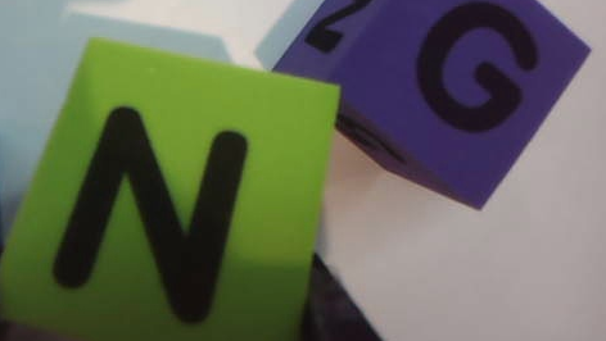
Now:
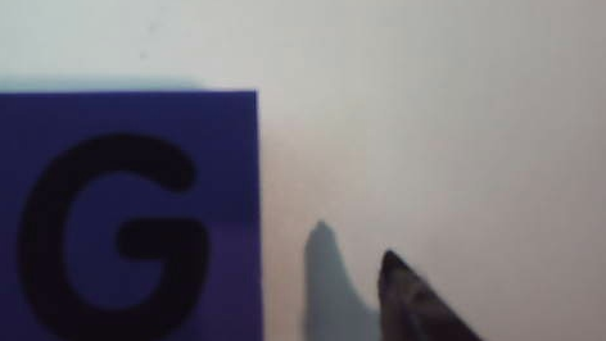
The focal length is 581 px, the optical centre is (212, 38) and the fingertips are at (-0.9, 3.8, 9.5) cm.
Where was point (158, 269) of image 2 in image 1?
[488, 97]
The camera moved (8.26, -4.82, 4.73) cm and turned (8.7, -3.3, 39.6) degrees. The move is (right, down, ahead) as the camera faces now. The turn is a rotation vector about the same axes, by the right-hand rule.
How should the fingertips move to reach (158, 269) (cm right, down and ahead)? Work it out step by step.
Match in image 1: (488, 97)
Lens distortion: small
With the camera's turn undone = (488, 97) rotated by (-8.7, 3.3, -39.6) degrees = (531, -25)
Shift in x = 531 - 158 = 373 px
Pixels from centre = 531 - 212 = 319 px
Depth = (focal length * move right - pixels from centre * move ahead) / shift = (581 * 8.26 - 319 * 4.73) / 373 = (4799.06 - 1508.87) / 373 = 3290.19 / 373 = 8.8 cm
Right of the camera = (x - centre x) * depth / focal length = (158 - 212) * 8.8 / 581 = -0.8 cm
Down from the camera = (y - centre y) * depth / focal length = (269 - 38) * 8.8 / 581 = 3.5 cm
Offset = (right, down, depth) - fingertips = (-0.8, 3.5, 8.8) - (-0.9, 3.8, 9.5) = (0.1, -0.3, -0.7) cm
Between the fingers? yes
